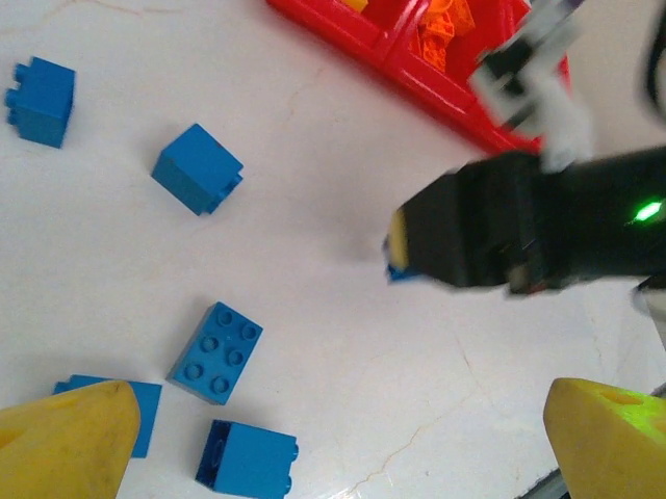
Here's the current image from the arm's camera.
Operator: How far does the blue lego near (399, 272) lie from the point of view of this shot, in mm? Digits only.
Robot: 239
Operator: Say the depth of pixel (605, 192). (Unit: mm) Digits only.
Robot: 167
Operator: What's the camera depth reading for pixel (96, 128), in mm? Digits only.
Robot: 241
Operator: Tell me whether pixel (402, 299) is closer to the camera than pixel (246, 348). Reply YES or NO.
Robot: NO.
